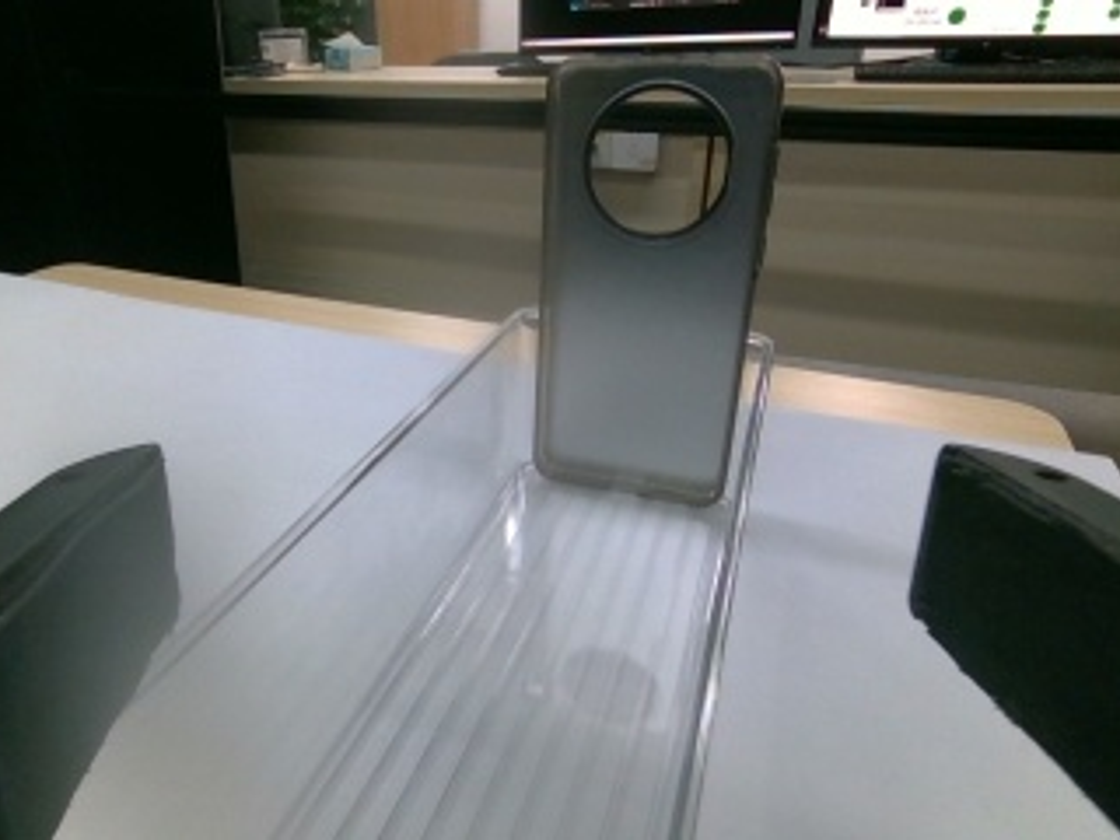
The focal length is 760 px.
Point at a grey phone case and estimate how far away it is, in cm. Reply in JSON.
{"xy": [645, 295], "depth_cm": 28.6}
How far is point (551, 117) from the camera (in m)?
0.272
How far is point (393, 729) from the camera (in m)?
0.217
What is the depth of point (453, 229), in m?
1.602
